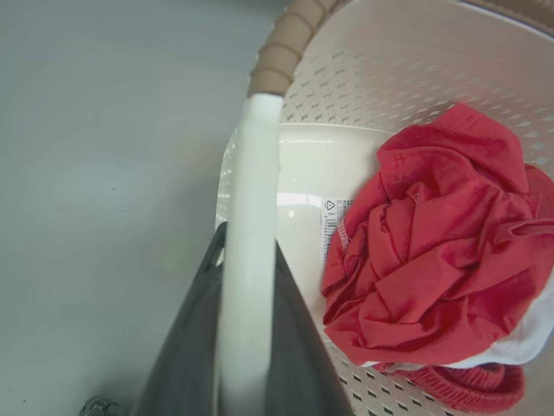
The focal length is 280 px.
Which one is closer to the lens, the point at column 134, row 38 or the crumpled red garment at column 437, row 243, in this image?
crumpled red garment at column 437, row 243
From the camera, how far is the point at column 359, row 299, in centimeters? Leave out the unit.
20
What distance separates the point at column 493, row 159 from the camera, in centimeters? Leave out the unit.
20
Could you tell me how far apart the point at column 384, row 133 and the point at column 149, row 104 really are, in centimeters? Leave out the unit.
30
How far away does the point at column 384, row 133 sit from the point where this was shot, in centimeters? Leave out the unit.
23
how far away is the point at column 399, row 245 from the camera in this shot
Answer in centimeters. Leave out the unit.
20
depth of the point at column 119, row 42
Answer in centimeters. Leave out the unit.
35
